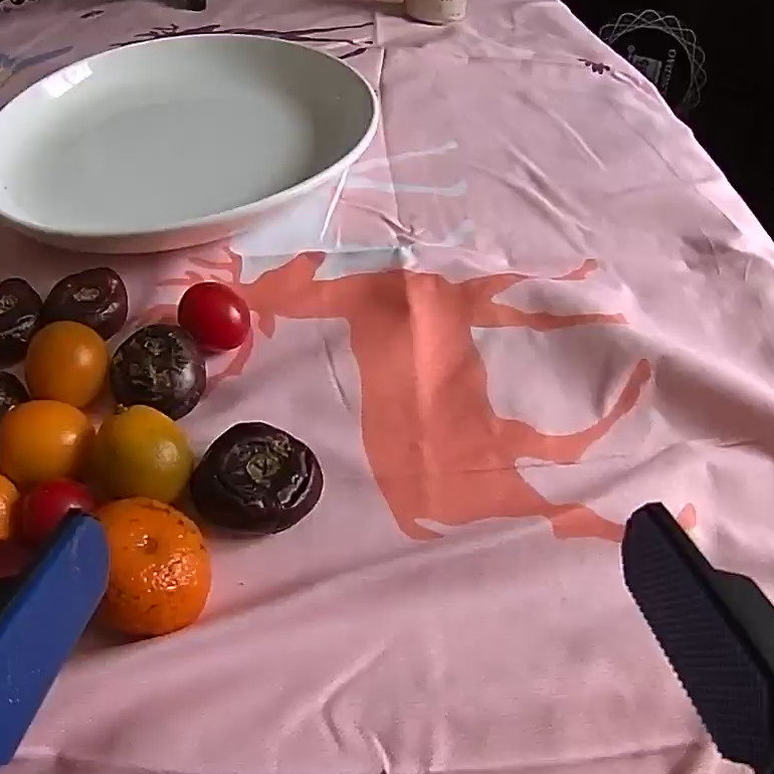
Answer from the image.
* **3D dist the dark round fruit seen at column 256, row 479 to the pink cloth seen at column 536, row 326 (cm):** 14.5
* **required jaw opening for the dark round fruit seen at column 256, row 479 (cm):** 4.1
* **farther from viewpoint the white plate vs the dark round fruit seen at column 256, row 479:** white plate
